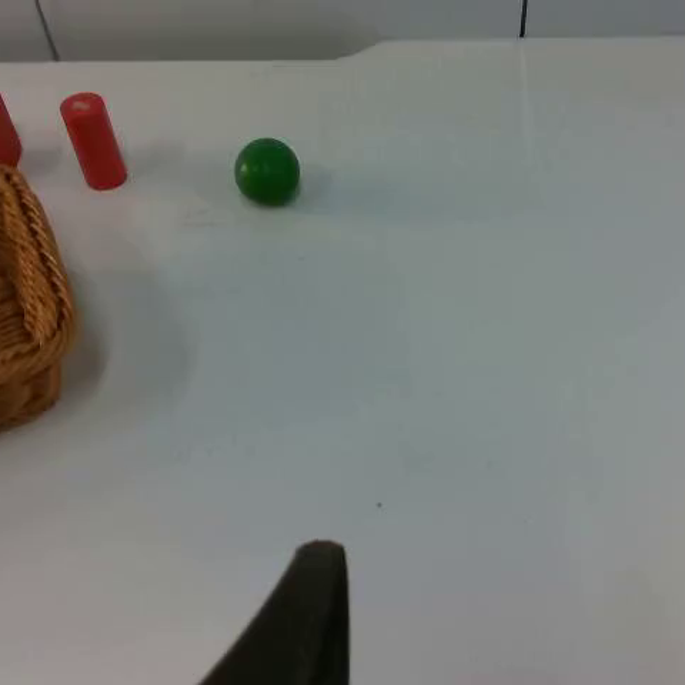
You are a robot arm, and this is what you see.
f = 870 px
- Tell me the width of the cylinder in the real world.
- I'd put it at 3 centimetres.
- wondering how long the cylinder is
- About 7 centimetres.
